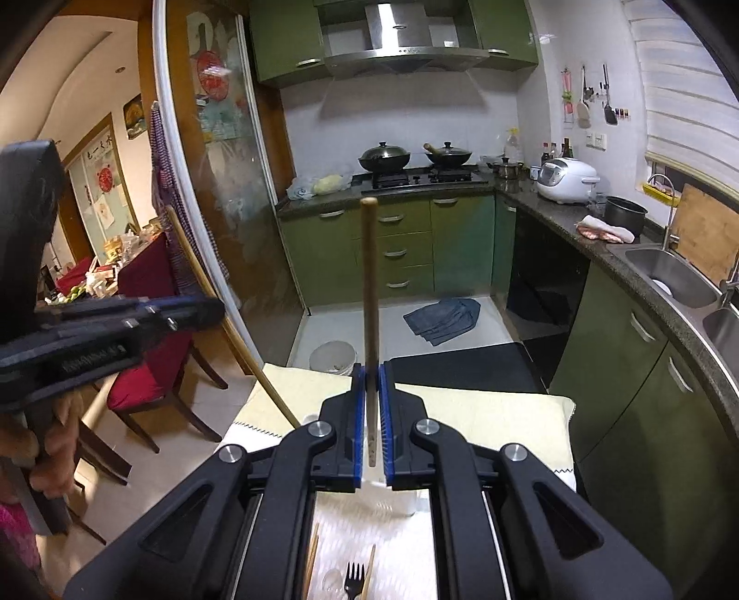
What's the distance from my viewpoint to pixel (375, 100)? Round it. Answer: approx. 1.60 metres
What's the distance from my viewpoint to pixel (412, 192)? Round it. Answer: approx. 1.47 metres
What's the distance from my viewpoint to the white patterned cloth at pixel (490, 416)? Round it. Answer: approx. 0.43 metres
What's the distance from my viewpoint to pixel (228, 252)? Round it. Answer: approx. 1.08 metres
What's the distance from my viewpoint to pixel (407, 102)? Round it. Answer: approx. 1.60 metres
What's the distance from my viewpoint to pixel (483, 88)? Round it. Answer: approx. 1.49 metres
